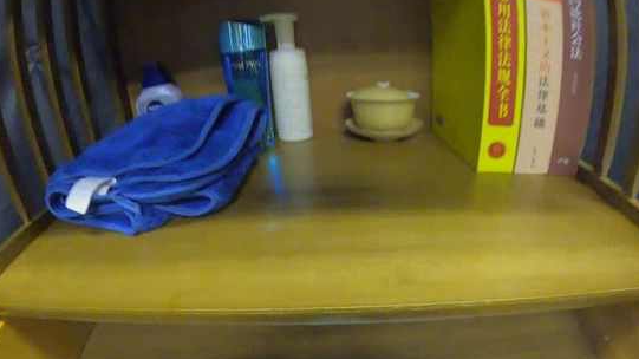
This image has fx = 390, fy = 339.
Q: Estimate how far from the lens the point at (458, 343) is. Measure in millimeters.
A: Close to 309mm.
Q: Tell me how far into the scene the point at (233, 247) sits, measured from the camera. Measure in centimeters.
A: Estimated at 26.4cm.
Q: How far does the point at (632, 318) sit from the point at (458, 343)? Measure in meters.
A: Roughly 0.168m in a straight line.
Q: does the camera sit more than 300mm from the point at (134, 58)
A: yes
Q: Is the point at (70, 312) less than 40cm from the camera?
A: yes
